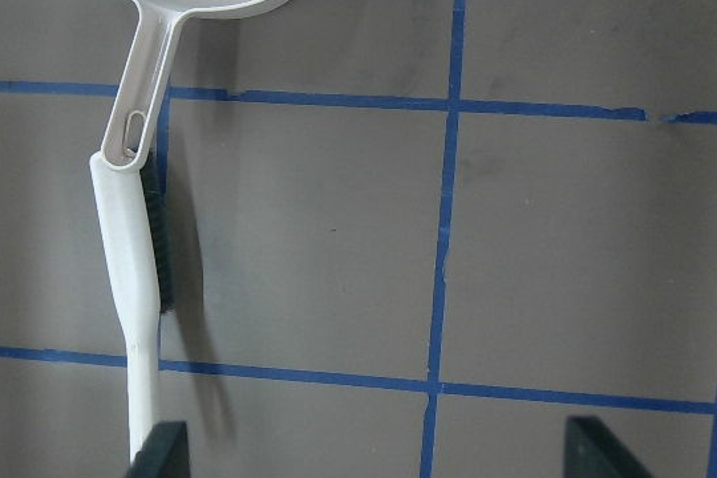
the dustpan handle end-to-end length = 124 millimeters
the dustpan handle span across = 32 millimeters
